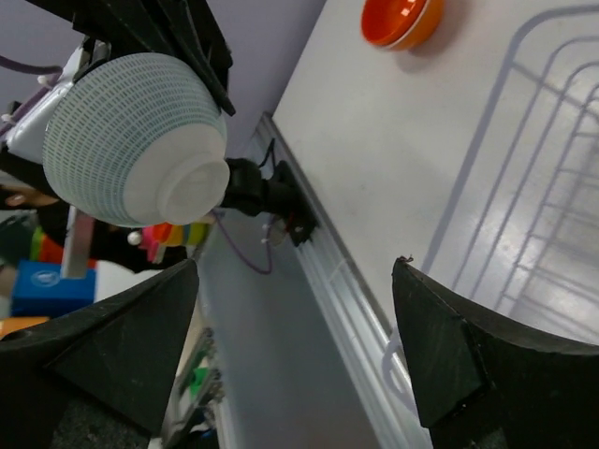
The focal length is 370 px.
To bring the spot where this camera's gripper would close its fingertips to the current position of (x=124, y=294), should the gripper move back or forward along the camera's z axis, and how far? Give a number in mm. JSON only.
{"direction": "back", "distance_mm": 45}

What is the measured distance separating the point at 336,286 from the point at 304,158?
0.269 metres

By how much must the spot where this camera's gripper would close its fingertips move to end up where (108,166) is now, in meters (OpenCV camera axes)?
(-0.095, -0.047, 0.035)

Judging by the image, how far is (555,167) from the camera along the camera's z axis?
1.086 ft

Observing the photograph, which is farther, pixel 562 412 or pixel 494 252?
pixel 494 252

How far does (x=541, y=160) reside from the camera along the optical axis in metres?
0.342

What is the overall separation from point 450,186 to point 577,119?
5.32 inches

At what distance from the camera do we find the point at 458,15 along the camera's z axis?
1.477 ft

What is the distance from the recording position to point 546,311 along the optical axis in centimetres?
32.0

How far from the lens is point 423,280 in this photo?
0.118 metres

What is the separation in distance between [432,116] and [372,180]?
0.124 metres

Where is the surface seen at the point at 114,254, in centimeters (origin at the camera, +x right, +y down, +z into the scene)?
(-83.6, 14.1, 159.1)

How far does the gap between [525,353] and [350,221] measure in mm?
508

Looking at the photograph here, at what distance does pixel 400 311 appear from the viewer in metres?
0.137

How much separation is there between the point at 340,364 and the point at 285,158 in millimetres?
415

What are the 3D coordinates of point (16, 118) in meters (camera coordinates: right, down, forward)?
(-0.364, -0.131, 0.456)

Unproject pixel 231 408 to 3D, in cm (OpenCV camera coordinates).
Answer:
(-16.9, 41.7, 82.1)

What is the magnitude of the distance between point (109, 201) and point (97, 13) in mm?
136

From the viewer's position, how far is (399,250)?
475 mm

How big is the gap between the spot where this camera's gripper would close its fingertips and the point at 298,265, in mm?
527

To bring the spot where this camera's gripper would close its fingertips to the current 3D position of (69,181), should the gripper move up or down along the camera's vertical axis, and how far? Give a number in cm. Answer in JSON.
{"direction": "up", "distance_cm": 4.0}

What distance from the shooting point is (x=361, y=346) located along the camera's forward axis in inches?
19.88

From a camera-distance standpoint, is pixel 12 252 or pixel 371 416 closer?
pixel 371 416

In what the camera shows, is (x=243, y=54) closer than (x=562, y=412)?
No

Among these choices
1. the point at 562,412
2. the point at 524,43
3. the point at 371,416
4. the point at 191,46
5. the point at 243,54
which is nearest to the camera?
the point at 562,412

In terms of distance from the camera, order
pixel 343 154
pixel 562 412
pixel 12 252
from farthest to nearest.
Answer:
1. pixel 12 252
2. pixel 343 154
3. pixel 562 412

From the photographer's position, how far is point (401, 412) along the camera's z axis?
431 mm
